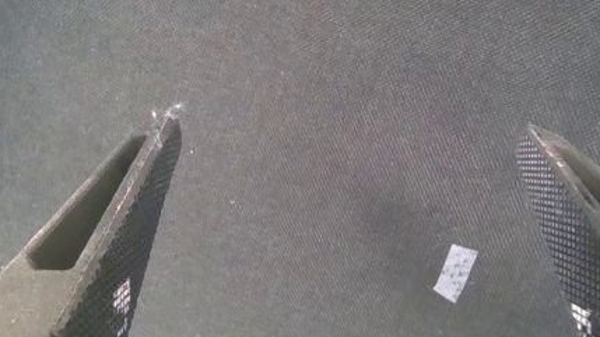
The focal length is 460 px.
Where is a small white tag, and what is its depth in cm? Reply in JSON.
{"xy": [459, 260], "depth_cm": 23.2}
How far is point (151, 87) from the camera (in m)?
0.240
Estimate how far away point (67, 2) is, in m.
0.239
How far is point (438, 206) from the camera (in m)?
0.227
